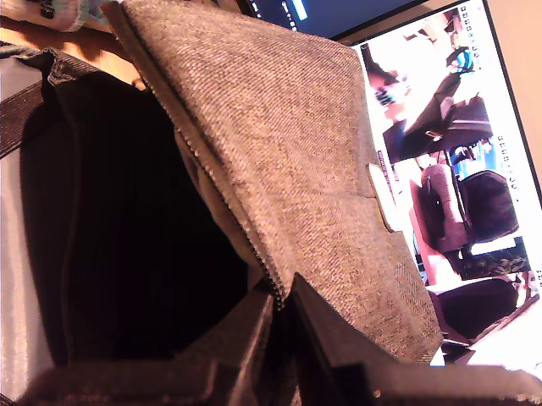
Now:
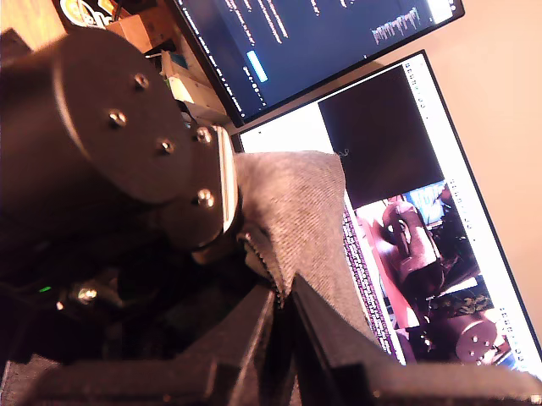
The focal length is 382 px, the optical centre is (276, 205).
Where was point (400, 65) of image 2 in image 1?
[455, 8]
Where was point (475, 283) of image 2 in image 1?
[513, 244]
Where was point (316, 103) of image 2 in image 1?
[358, 47]
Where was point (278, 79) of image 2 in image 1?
[318, 18]
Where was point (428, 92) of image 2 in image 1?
[483, 40]
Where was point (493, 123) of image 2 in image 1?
out of view
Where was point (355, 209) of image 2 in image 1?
[392, 163]
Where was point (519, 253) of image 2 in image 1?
out of view
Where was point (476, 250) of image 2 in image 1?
[518, 212]
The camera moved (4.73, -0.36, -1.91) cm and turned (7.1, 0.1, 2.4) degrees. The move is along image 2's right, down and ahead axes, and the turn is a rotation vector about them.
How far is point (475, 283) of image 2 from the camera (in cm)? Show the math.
Same point in image 1: (513, 244)
Lens distortion: small
With the camera's turn undone = (513, 244) rotated by (-7.1, -0.1, -2.4) degrees = (519, 282)
Disparity in x = 519 - 475 = 44 px
Pixels from centre = 519 - 276 = 243 px
Depth = (focal length * move right - pixels from centre * move ahead) / disparity = (382 * 4.73 - 243 * (-1.91)) / 44 = (1806.86 - (-464.13)) / 44 = 2270.99 / 44 = 51.6 cm
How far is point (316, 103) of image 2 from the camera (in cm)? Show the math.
Same point in image 1: (358, 47)
Lens distortion: small
With the camera's turn undone = (358, 47) rotated by (-7.1, -0.1, -2.4) degrees = (348, 97)
Disparity in x = 348 - 316 = 32 px
Pixels from centre = 348 - 276 = 72 px
Depth = (focal length * move right - pixels from centre * move ahead) / disparity = (382 * 4.73 - 72 * (-1.91)) / 32 = (1806.86 - (-137.52)) / 32 = 1944.38 / 32 = 60.8 cm
